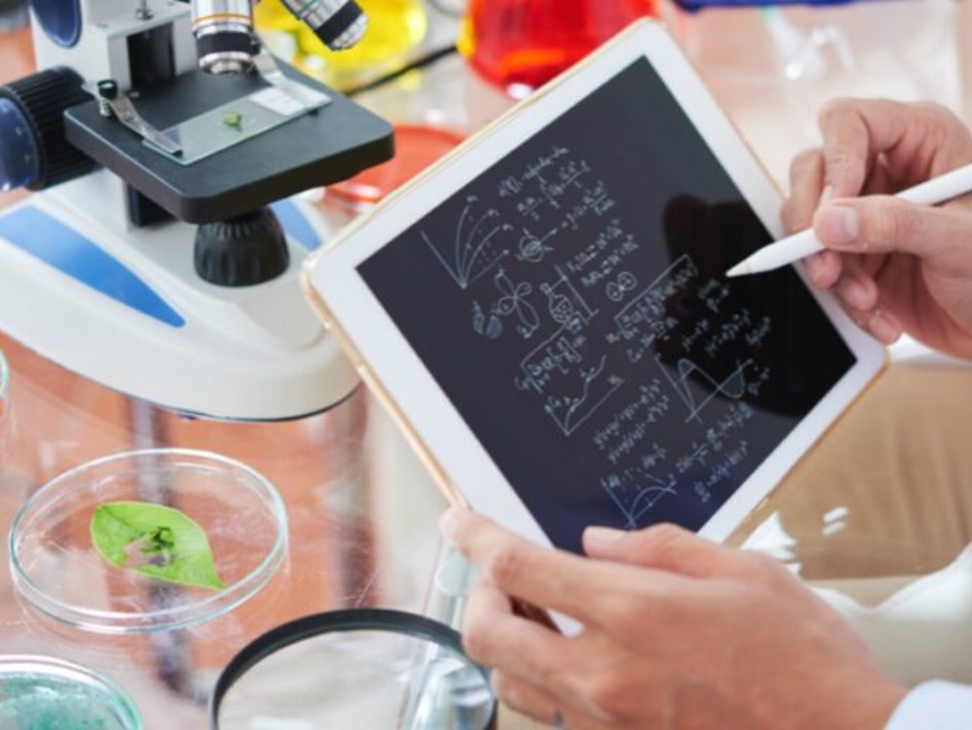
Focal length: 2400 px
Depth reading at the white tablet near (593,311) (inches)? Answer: ~34.8 inches
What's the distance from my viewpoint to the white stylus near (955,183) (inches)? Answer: ~37.3 inches
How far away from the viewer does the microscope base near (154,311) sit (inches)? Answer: ~37.8 inches
